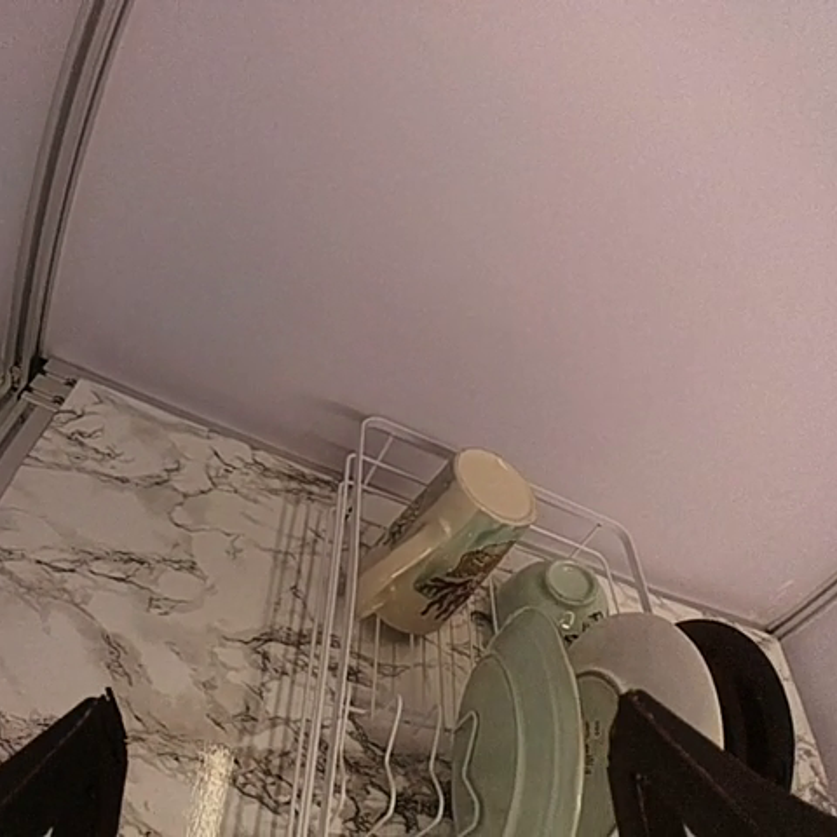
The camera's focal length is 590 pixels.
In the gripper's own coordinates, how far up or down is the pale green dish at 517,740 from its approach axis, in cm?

The gripper should go 17.3 cm down.

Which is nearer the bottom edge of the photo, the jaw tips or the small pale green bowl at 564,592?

The jaw tips are closer to the bottom edge than the small pale green bowl at 564,592.

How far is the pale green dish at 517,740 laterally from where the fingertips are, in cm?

About 8.1 cm right, I think.

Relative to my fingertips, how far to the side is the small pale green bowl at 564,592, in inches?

Roughly 7.0 in right.

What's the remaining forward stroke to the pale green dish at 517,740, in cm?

About 11.7 cm along the axis.

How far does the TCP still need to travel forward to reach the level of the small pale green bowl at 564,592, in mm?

Close to 319 mm.

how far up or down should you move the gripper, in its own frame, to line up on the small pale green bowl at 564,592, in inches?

Shift 9.6 in down.

